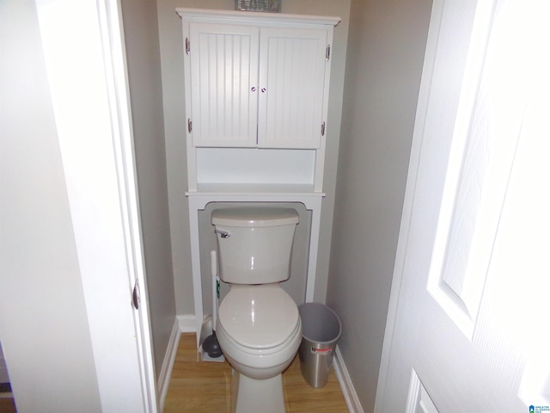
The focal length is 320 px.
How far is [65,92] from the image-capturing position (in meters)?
0.55

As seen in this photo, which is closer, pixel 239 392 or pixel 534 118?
pixel 534 118

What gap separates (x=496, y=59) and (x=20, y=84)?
2.53 ft

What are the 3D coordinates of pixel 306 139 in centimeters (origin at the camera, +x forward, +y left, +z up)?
(163, -16, 34)

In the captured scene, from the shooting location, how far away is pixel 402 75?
109 centimetres

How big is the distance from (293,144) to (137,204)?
1.07 metres

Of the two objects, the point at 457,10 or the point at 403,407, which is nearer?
the point at 457,10

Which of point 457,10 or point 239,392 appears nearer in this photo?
point 457,10

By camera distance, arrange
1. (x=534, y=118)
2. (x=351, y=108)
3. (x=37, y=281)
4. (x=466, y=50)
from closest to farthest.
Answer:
1. (x=534, y=118)
2. (x=466, y=50)
3. (x=37, y=281)
4. (x=351, y=108)

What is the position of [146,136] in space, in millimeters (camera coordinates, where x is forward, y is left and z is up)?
(1370, 547, 298)

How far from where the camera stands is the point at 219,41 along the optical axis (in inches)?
57.7

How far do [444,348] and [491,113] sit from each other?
1.28ft

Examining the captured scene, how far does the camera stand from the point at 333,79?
5.52 feet

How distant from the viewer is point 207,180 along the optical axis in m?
1.80

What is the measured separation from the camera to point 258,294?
1647 millimetres

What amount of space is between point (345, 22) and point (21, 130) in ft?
5.05

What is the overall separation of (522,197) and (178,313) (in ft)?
6.47

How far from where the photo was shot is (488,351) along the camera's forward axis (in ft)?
1.48

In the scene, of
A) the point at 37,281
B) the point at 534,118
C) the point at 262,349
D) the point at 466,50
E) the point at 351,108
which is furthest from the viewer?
the point at 351,108

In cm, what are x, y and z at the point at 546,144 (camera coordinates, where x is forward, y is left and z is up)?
(37, -31, 7)

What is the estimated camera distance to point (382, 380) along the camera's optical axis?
0.91m

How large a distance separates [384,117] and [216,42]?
2.72 feet

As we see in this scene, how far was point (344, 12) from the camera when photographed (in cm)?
162
